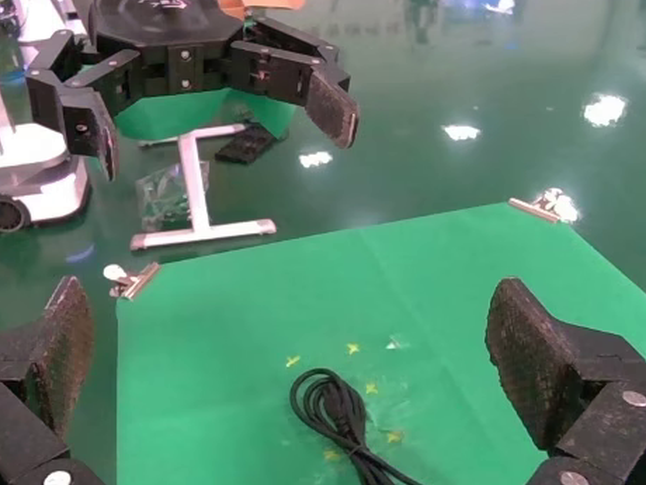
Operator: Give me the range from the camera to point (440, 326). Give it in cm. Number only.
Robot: 70.0
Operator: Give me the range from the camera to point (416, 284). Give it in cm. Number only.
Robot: 76.4
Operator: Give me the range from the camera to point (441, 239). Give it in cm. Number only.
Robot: 84.9
